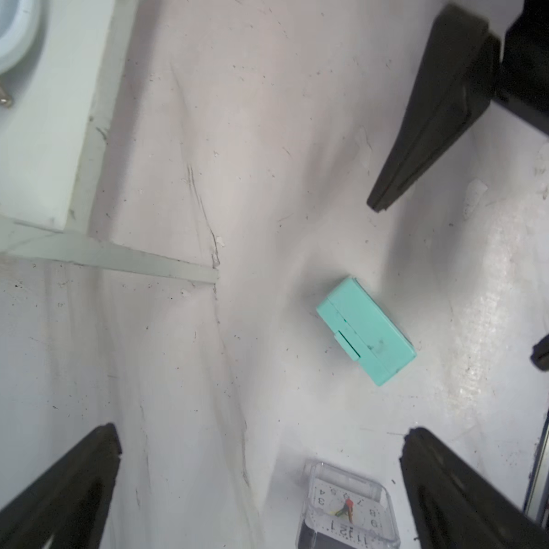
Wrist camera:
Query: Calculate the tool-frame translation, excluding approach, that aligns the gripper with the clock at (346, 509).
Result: 0.056 m to the right, 0.142 m down
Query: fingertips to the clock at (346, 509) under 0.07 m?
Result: no
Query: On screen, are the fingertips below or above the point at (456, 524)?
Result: above
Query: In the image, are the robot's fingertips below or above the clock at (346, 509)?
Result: above
